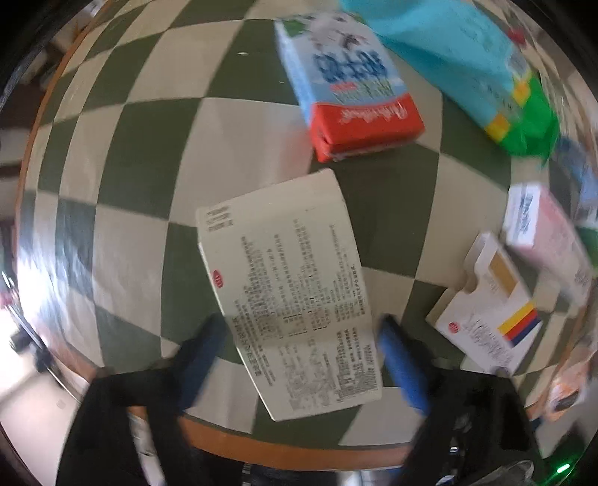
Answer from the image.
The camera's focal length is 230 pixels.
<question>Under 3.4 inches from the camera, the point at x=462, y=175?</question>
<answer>no</answer>
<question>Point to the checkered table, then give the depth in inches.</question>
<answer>x=131, y=157, 4.5 inches</answer>
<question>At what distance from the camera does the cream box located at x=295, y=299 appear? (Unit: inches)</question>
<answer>3.6</answer>
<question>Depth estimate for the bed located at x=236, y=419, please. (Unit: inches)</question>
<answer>can't see any bed</answer>
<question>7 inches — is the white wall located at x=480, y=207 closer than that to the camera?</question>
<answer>white wall not visible</answer>
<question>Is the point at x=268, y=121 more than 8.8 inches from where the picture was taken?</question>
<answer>no</answer>
